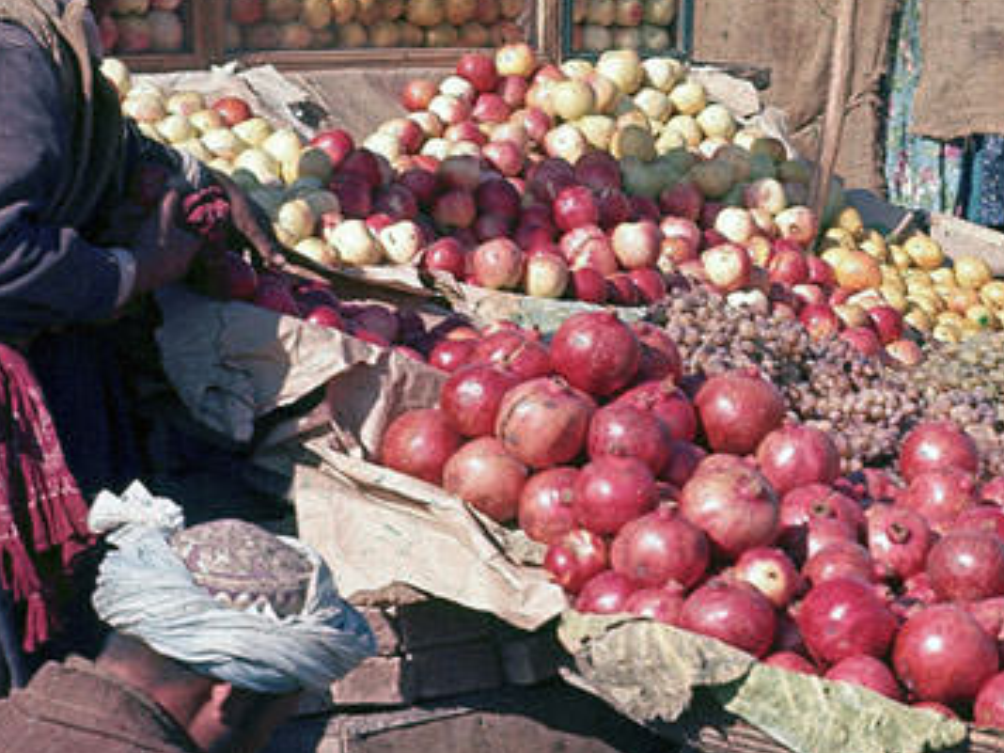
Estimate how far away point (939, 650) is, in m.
3.748
